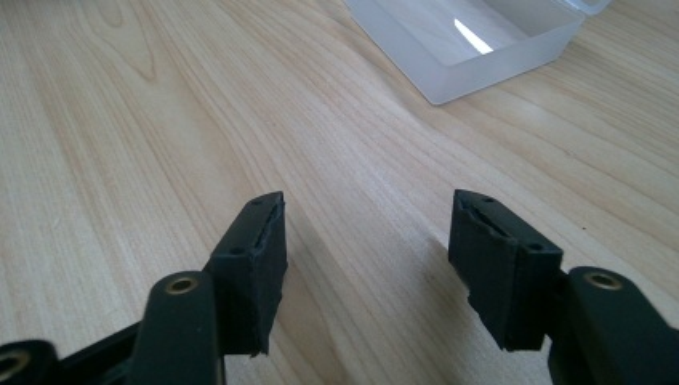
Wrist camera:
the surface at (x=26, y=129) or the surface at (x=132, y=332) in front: The surface at (x=132, y=332)
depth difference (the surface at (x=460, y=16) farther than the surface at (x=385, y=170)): 49 millimeters
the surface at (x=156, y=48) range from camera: 162 millimeters
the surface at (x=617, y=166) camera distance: 126 millimeters
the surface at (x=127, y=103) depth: 144 millimeters
